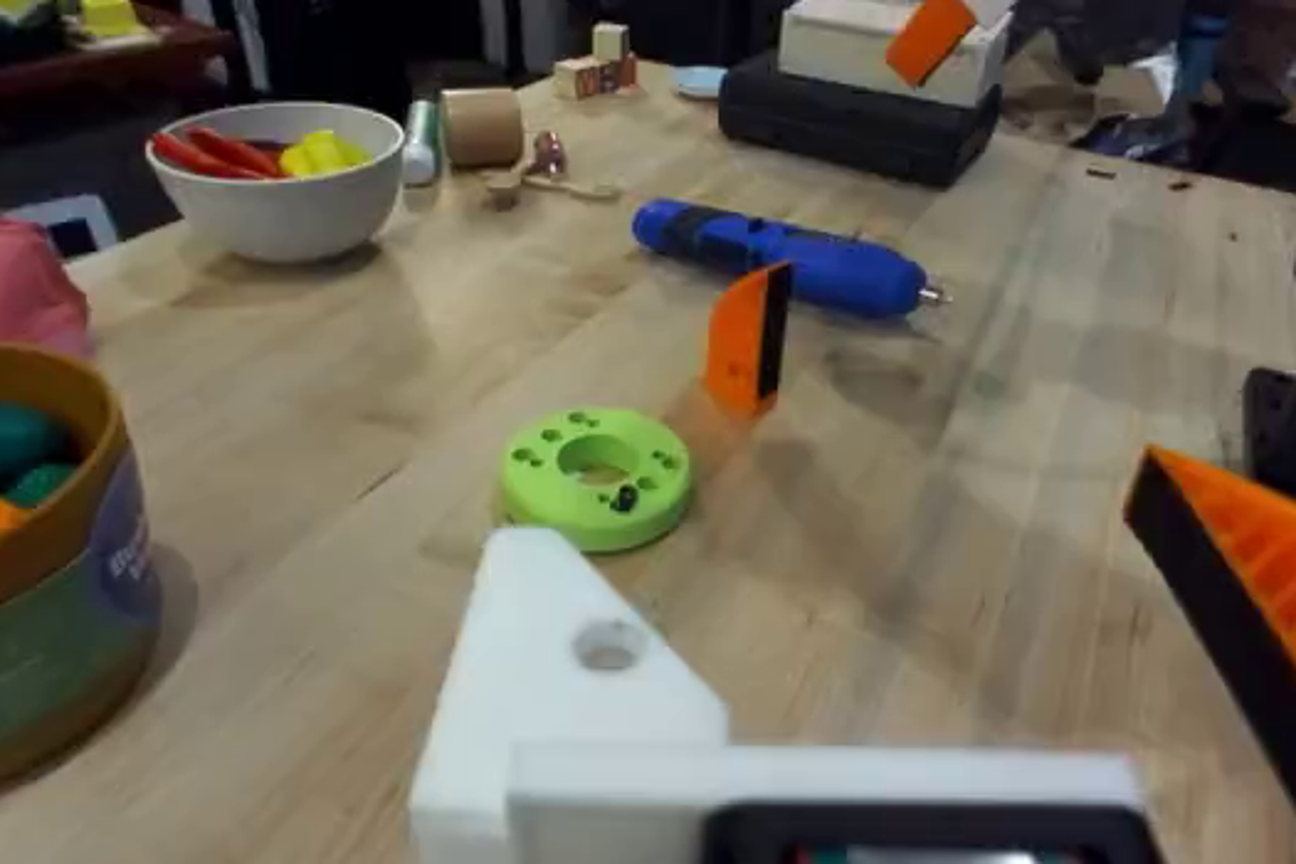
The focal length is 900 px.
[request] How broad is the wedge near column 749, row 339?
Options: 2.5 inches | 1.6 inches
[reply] 1.6 inches
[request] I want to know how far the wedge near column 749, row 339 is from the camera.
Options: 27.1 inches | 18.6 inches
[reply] 18.6 inches
